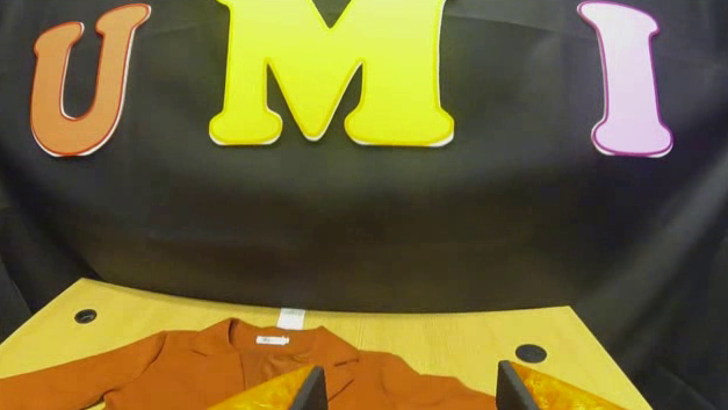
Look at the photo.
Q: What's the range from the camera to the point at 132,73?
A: About 0.50m.
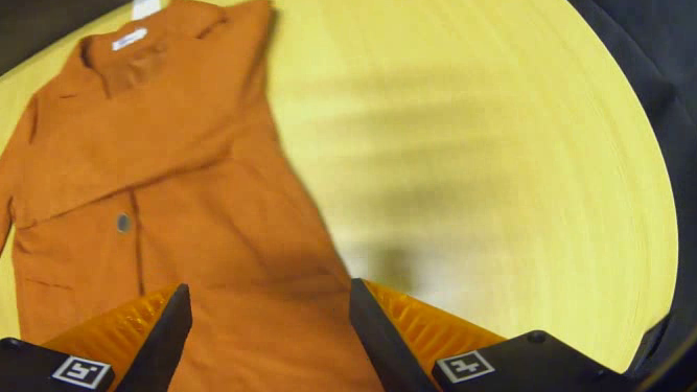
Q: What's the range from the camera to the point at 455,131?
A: About 0.30m.
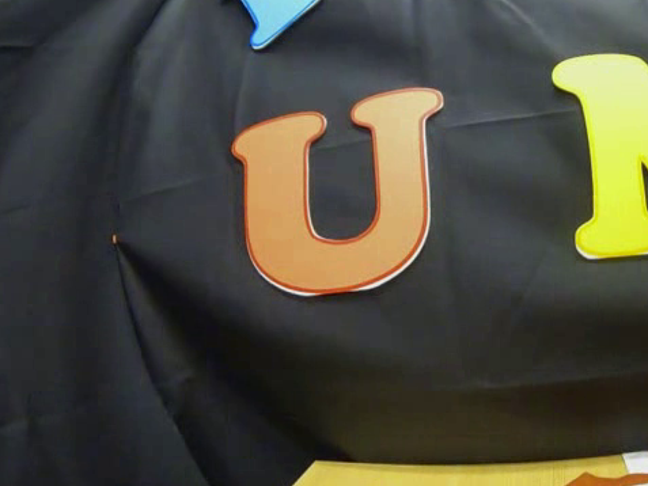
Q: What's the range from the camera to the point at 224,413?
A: About 0.70m.
